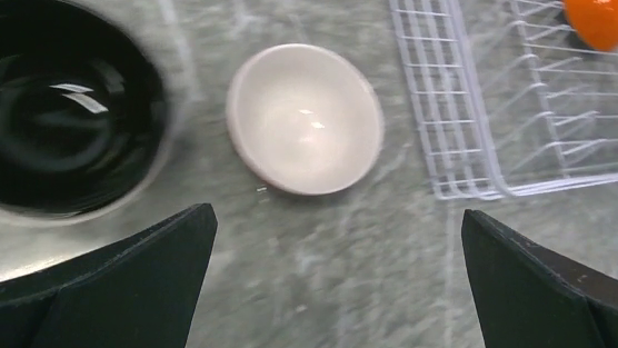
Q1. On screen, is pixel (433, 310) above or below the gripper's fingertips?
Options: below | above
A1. below

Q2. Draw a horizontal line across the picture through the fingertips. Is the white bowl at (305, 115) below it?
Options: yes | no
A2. no

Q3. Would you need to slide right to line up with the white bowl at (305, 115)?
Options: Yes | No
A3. No

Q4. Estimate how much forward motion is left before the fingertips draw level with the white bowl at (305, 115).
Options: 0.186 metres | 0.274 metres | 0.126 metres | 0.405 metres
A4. 0.186 metres

